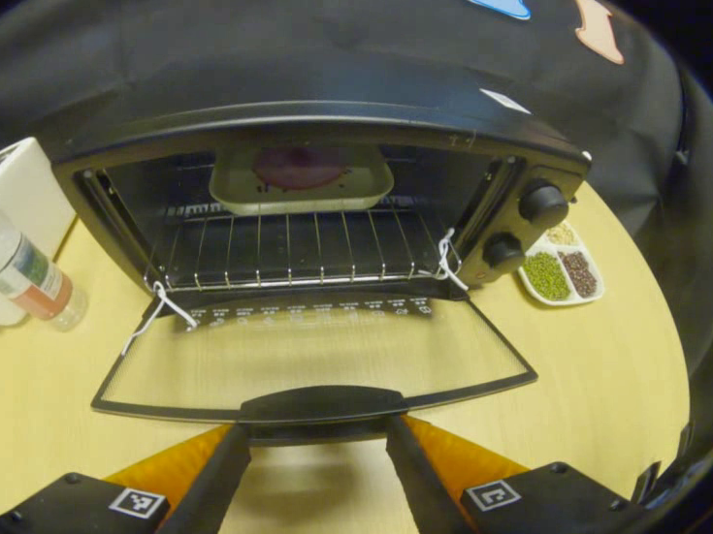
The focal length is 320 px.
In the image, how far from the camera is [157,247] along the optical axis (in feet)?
0.648

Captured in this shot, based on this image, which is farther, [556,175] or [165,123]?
[556,175]

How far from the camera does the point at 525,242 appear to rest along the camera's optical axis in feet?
0.693

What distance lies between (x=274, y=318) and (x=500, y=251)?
18.2 cm

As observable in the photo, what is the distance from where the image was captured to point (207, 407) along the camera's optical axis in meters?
0.183

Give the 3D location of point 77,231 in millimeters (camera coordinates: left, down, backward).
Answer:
(354, -61, -277)

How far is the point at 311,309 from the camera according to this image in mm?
247

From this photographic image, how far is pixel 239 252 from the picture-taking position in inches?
9.73

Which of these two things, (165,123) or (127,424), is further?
(127,424)

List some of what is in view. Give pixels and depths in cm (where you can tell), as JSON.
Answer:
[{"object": "pale tray", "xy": [300, 184]}, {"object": "white toaster", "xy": [21, 187]}, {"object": "wire rack", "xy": [298, 250]}, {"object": "plastic bottle", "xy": [12, 260]}, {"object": "black electric oven", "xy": [317, 129], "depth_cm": 12.4}]

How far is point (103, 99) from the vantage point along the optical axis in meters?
0.274

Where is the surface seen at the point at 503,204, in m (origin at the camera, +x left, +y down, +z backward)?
(-0.093, -0.044, -0.175)

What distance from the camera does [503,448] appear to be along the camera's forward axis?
186mm

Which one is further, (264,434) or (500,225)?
(500,225)

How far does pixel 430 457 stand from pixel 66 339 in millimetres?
322

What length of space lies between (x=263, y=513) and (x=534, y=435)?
0.221 metres

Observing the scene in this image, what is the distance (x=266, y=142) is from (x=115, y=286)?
0.245 meters

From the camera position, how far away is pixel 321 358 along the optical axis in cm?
22.2
